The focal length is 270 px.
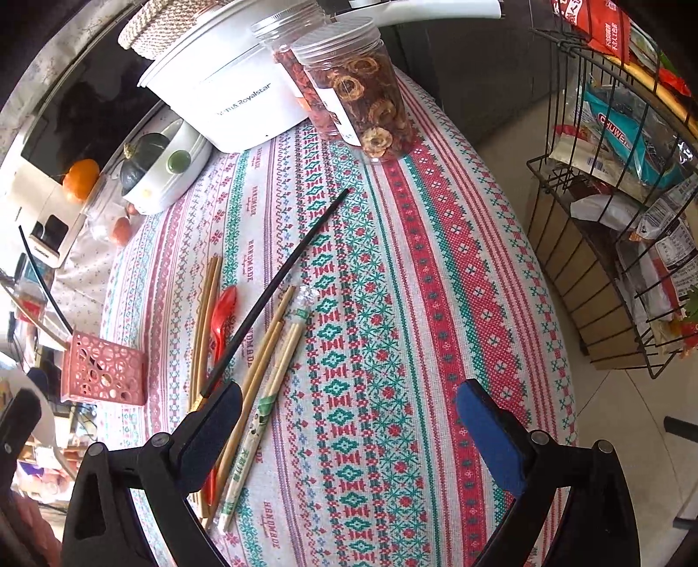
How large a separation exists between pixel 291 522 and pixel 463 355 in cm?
15.6

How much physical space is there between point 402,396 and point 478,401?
0.057 meters

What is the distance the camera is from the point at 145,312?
0.861 feet

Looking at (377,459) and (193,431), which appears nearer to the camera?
(193,431)

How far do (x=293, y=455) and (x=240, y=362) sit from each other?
0.263 feet

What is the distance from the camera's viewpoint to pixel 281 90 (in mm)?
193

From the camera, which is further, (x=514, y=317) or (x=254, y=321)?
(x=254, y=321)

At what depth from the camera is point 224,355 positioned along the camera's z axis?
0.182 meters

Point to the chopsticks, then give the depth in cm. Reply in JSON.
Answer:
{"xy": [265, 361], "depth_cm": 17.6}

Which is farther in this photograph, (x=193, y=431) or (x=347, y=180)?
(x=347, y=180)

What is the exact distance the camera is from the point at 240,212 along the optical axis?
0.242 metres

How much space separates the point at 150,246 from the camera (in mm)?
305

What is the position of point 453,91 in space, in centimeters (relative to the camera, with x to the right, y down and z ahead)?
(18.0, -37.8, 33.3)

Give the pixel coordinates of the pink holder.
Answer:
[102,370]

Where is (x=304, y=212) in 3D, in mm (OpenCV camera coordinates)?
(-38, -77, 209)

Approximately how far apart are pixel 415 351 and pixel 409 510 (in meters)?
0.093

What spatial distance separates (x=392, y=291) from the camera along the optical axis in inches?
6.39

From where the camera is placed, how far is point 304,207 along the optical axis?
0.211 meters

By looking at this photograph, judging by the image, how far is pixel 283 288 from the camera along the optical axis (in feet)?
0.633
